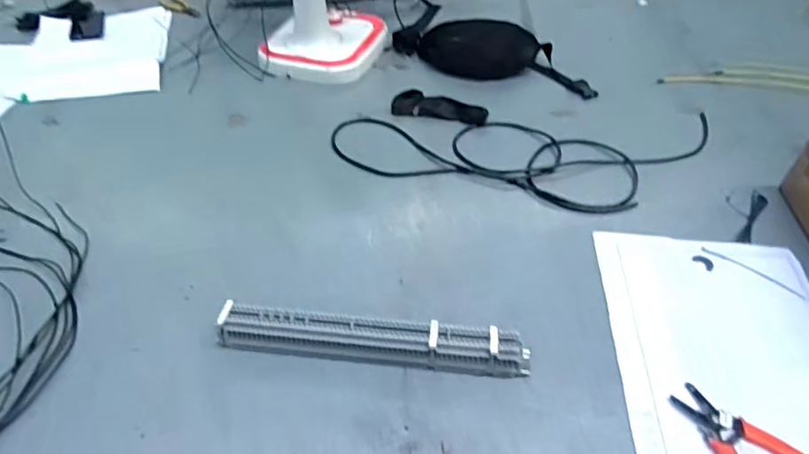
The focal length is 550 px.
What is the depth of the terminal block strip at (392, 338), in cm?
68.0
